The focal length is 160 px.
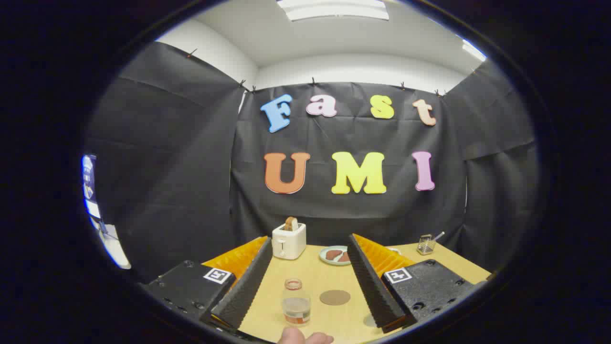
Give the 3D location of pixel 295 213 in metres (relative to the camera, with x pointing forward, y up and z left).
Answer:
(0.885, -0.238, 0.085)

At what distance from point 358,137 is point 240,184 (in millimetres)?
840

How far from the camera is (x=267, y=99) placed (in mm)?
1104

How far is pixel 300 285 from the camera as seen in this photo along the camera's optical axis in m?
0.389

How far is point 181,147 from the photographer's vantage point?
2.298 ft

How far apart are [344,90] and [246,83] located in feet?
3.097

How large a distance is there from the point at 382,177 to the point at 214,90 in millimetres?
1406

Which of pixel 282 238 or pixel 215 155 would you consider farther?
pixel 215 155

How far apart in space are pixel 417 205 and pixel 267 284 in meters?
0.913

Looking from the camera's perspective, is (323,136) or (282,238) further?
(323,136)

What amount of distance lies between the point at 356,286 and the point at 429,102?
1430 mm

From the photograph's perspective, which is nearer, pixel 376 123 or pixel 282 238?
pixel 282 238

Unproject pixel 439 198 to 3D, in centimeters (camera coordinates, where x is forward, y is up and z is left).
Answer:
(74.5, -14.8, -83.7)

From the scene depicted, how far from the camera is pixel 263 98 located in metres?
1.114

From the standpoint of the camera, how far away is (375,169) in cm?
86.6

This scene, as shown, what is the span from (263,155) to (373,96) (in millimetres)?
940

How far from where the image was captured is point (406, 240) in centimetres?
76.4

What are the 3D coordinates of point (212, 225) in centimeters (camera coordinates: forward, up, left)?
(83.2, -35.5, 63.2)

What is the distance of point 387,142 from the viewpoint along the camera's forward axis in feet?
2.876

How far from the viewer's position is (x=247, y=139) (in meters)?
1.023

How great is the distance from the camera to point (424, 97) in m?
0.838
